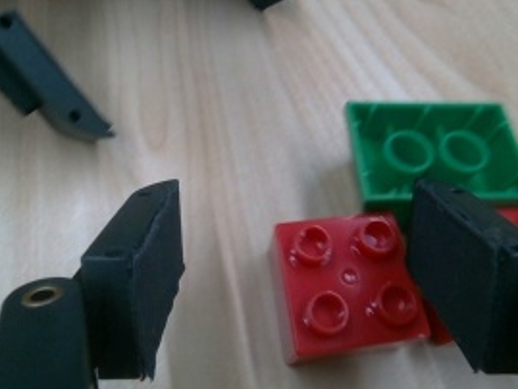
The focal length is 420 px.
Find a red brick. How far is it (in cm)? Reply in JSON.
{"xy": [341, 285], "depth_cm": 9.9}
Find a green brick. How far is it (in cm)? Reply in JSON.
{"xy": [432, 155], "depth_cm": 9.7}
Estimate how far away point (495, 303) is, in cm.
6.6
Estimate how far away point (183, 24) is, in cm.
16.2
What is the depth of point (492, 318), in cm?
6.7
